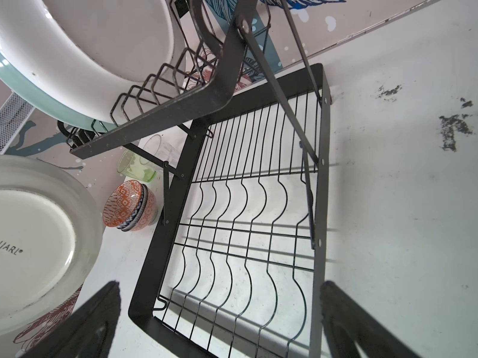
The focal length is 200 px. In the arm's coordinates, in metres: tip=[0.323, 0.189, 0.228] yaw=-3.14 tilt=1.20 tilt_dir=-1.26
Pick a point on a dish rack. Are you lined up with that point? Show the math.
Dish rack: at (234, 302)
Spot straight below the gripper: (330, 313)
Error right in the image ≈ -0.125 m
Error up in the image ≈ 0.018 m
Image right, in the arm's axes = (cos(yaw), sin(yaw)) = (cos(-3.14), sin(-3.14)) = (-1.000, -0.002)
Image up, in the arm's axes = (-sin(yaw), cos(yaw)) = (0.002, -1.000)
Move = error right × image right + error up × image up = -0.125 × (-1.000, -0.002) + 0.018 × (0.002, -1.000) = (0.125, -0.018) m
Goal = tip + move = (0.323, 0.189) + (0.125, -0.018) = (0.448, 0.171) m
Length of the move = √(0.125² + (-0.018)²) = 0.126 m
Lined up (within 0.02 m)? 0.126 ≥ 0.02, so no
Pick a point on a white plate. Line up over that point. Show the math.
White plate: at (18, 225)
Spot straight below the gripper: (330, 313)
Error right in the image ≈ -0.245 m
Error up in the image ≈ 0.078 m
Image right, in the arm's axes = (cos(yaw), sin(yaw)) = (cos(-3.14), sin(-3.14)) = (-1.000, -0.002)
Image up, in the arm's axes = (-sin(yaw), cos(yaw)) = (0.002, -1.000)
Move = error right × image right + error up × image up = -0.245 × (-1.000, -0.002) + 0.078 × (0.002, -1.000) = (0.245, -0.078) m
Goal = tip + move = (0.323, 0.189) + (0.245, -0.078) = (0.568, 0.111) m
Length of the move = √(0.245² + (-0.078)²) = 0.257 m
Already lined up (within 0.02 m)? 0.257 ≥ 0.02, so no
